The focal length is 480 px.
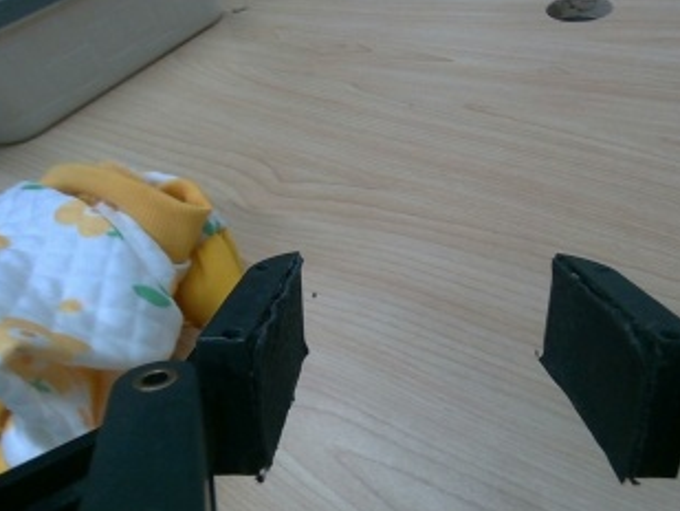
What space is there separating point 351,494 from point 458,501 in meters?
0.036

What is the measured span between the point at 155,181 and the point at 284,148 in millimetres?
111

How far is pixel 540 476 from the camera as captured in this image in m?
0.150

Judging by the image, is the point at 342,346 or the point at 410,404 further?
the point at 342,346

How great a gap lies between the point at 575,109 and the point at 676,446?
258 millimetres

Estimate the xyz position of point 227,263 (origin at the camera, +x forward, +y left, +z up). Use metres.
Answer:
(0.213, 0.048, -0.003)

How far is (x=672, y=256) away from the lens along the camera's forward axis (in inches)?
7.62

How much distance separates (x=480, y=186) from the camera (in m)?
0.250

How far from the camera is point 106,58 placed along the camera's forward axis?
41.4 centimetres

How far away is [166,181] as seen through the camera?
21.7 cm

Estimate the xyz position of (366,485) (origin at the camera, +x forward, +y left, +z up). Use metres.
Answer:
(0.162, -0.009, -0.078)

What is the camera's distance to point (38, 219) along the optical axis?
0.188 m

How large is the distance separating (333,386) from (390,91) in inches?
8.82

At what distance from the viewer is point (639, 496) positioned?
139 millimetres

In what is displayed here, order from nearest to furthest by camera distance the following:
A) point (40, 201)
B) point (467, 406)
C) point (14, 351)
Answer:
point (14, 351) < point (467, 406) < point (40, 201)

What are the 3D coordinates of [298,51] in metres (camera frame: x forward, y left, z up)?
(0.406, 0.034, 0.171)

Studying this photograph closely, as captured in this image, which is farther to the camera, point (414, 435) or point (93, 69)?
point (93, 69)

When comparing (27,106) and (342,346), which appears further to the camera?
(27,106)

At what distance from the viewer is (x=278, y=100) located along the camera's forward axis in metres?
0.357

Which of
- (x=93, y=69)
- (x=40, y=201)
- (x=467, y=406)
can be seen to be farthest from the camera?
(x=93, y=69)

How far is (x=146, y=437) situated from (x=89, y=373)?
130mm

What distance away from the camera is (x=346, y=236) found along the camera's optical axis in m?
0.247

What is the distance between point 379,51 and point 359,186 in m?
0.162
